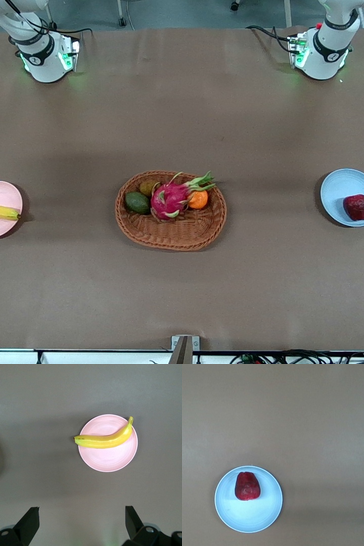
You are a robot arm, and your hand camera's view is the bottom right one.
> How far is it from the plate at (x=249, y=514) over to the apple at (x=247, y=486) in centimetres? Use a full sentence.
The apple at (x=247, y=486) lies at a distance from the plate at (x=249, y=514) of about 12.5 centimetres.
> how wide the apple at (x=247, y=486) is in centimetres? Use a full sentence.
For the apple at (x=247, y=486), the width is 6.4 centimetres.
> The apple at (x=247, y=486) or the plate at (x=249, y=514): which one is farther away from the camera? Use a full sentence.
Of the apple at (x=247, y=486) and the plate at (x=249, y=514), the one farther from the camera is the plate.
